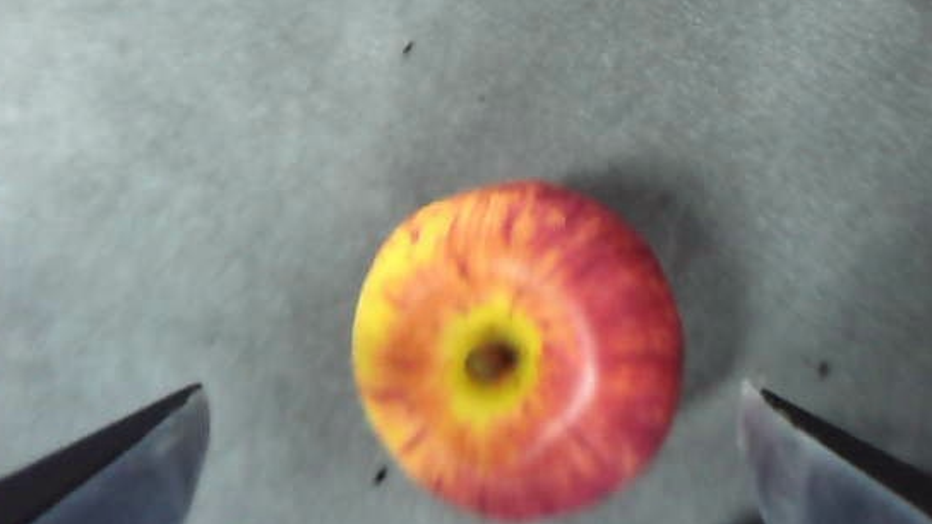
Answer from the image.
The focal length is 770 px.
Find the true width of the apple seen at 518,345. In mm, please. around 64 mm
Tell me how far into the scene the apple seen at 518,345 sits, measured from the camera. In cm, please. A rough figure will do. around 15 cm
